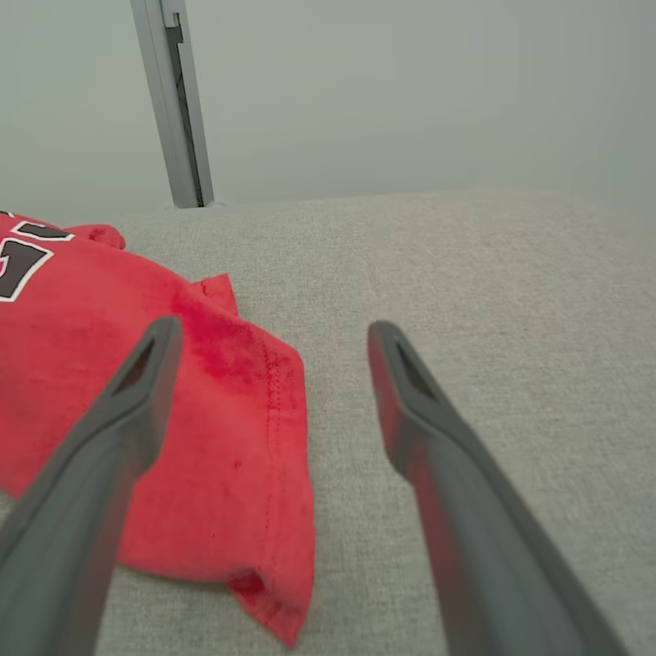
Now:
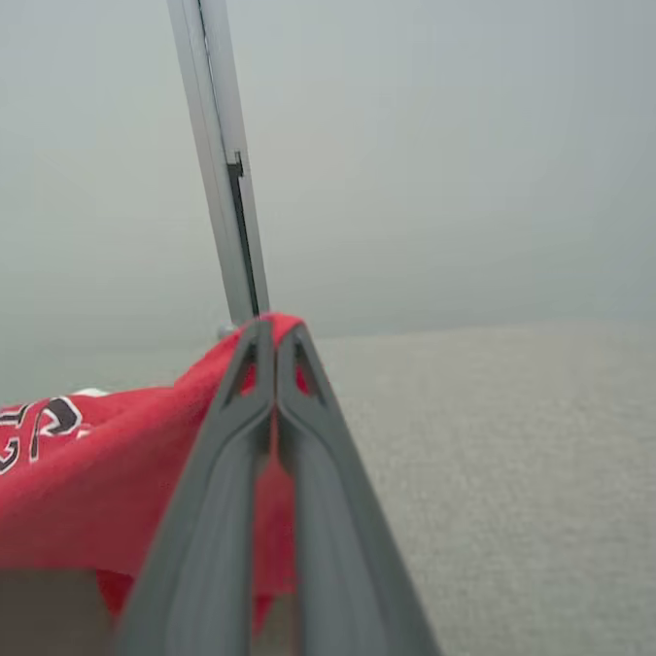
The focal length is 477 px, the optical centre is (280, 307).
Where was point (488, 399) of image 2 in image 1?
[406, 240]
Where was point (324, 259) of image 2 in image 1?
[265, 136]
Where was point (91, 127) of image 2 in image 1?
out of view
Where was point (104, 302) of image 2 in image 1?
[37, 178]
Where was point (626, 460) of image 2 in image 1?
[520, 280]
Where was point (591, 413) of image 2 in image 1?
[496, 248]
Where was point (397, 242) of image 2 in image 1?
[339, 119]
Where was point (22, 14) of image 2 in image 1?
out of view
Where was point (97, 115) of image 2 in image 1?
out of view
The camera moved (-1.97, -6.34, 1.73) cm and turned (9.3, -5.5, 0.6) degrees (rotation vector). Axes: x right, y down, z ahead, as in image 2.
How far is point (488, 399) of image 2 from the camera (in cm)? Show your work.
Same point in image 1: (406, 240)
Lens distortion: small
Corrected for the turn = (406, 240) rotated by (-9.3, 5.5, -0.6) degrees = (455, 315)
Disparity in y = 315 - 399 = -84 px
Pixels from centre = 315 - 307 = 8 px
Depth = (focal length * move down - pixels from centre * move ahead) / disparity = (477 * (-6.34) - 8 * 1.73) / (-84) = (-3024.18 - 13.84) / (-84) = -3038.02 / (-84) = 36.2 cm
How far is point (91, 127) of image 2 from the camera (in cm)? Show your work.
Same point in image 1: out of view, so can't triangulate
Estimated depth ~ 64.7 cm
